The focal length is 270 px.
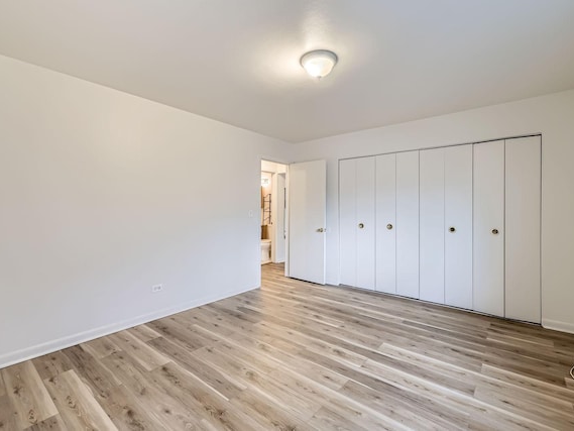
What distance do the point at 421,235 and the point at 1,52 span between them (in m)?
4.78

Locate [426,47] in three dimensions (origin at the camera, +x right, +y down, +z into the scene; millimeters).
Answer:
(1070, -1287, 2087)

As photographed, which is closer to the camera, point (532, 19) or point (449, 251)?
point (532, 19)

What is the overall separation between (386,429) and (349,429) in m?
0.22

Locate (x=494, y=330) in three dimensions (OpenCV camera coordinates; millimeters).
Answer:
(2256, 1247, 2947)

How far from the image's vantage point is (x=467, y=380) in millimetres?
2085

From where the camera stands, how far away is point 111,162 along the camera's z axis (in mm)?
2859

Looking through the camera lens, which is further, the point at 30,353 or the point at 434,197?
the point at 434,197

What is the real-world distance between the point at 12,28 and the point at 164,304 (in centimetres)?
281

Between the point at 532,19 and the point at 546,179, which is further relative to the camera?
the point at 546,179

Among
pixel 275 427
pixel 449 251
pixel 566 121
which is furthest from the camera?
pixel 449 251

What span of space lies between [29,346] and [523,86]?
5.22 meters

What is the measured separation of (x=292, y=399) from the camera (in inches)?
73.9

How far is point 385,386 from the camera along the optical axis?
2020 millimetres

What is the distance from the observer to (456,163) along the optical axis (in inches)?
139

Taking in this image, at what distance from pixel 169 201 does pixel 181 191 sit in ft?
0.64

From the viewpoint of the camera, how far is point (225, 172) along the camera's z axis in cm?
397

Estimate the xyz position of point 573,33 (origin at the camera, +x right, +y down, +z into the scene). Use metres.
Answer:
(2.02, -1.28, 1.91)

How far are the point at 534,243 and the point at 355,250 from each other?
2.21 meters

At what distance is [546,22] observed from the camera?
1800 mm

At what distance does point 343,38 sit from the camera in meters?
1.97

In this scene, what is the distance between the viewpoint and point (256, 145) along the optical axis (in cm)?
447

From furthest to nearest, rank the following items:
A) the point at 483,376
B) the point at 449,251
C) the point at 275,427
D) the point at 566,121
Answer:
1. the point at 449,251
2. the point at 566,121
3. the point at 483,376
4. the point at 275,427
